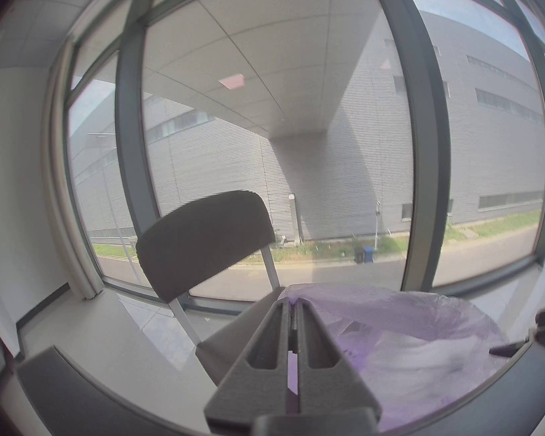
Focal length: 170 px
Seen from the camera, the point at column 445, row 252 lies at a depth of 66.2 centimetres.
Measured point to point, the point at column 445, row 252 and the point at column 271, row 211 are 98.4 centimetres apart.
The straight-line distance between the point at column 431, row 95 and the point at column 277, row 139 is 64.6 centimetres.
